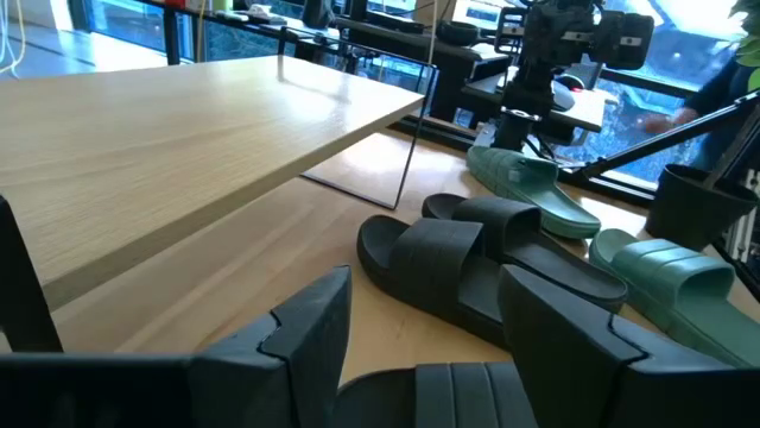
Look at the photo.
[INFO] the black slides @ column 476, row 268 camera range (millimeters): 385
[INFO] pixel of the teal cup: can't see any teal cup
